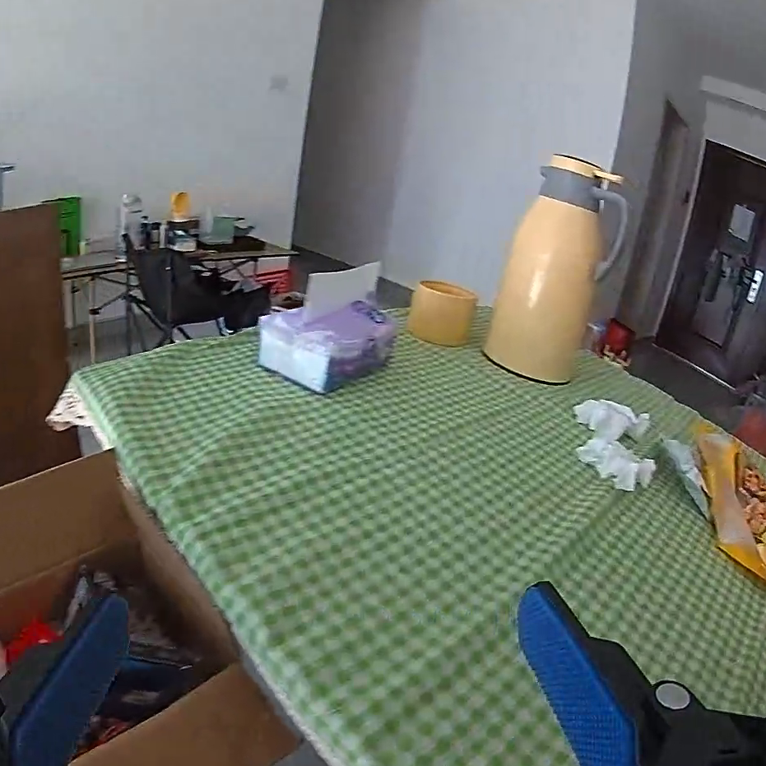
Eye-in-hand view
So that the arms' paths don't cross, which object should the right-hand arm in the image handle, the yellow thermos jug or the purple tissue pack?
A) the purple tissue pack B) the yellow thermos jug
B
From the camera, which is not to the right of the other, the purple tissue pack or the yellow thermos jug?
A) the yellow thermos jug B) the purple tissue pack
B
